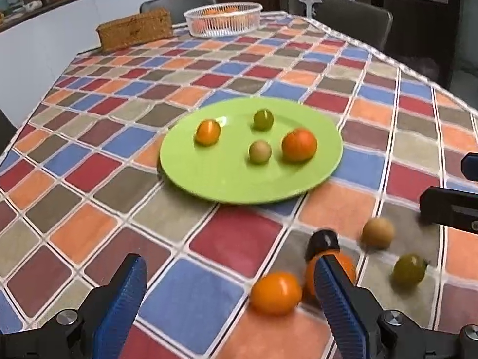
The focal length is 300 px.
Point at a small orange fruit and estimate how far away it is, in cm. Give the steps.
Pixel: (300, 143)
Edges: (281, 145), (317, 145)
Size in the image = 317 - 281 = 36 px
Real size: about 4.0 cm
Depth = focal length * real size / size in the image = 300 * 4.0 / 36 = 33.3 cm
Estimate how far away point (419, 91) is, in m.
0.475
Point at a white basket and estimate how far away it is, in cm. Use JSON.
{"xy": [243, 20], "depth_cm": 84.5}
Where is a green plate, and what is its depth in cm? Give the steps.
Pixel: (218, 172)
Edges: (160, 150), (342, 150)
Size in the image = 342 - 160 = 182 px
Real size: about 21.4 cm
Depth = focal length * real size / size in the image = 300 * 21.4 / 182 = 35.3 cm
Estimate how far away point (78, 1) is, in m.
1.500
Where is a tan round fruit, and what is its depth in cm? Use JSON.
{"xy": [378, 234], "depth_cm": 23.1}
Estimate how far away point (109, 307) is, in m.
0.082
